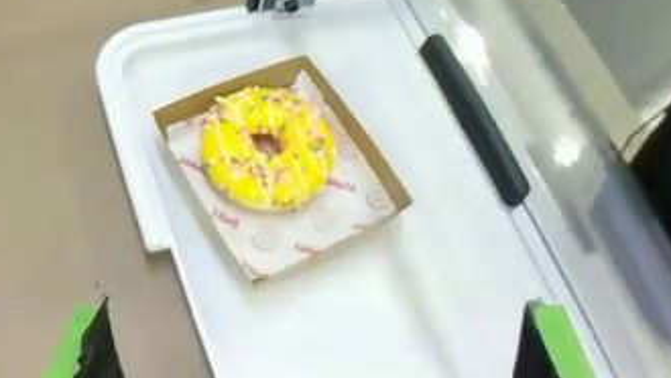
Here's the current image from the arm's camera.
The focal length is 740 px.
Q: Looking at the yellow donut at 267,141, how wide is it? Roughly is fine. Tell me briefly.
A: The yellow donut at 267,141 is roughly 9 centimetres across.
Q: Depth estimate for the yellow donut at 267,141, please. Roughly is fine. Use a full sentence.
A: The distance from the camera to the yellow donut at 267,141 comes out to 52 centimetres.
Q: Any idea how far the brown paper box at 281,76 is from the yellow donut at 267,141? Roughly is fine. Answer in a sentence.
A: The estimated distance from the yellow donut at 267,141 to the brown paper box at 281,76 is 6 centimetres.
